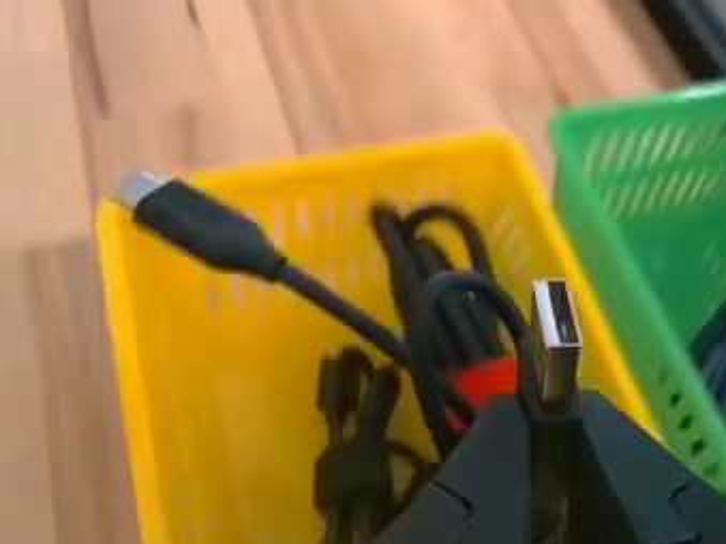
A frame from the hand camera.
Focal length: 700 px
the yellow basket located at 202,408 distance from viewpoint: 21 cm
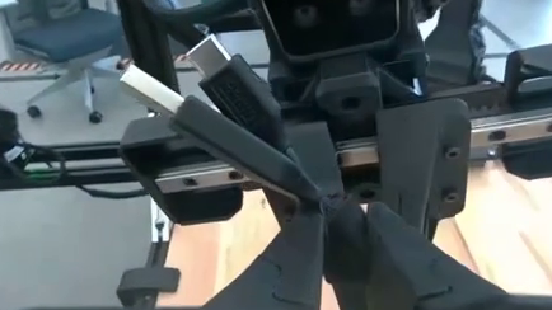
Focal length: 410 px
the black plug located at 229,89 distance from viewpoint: 10 cm
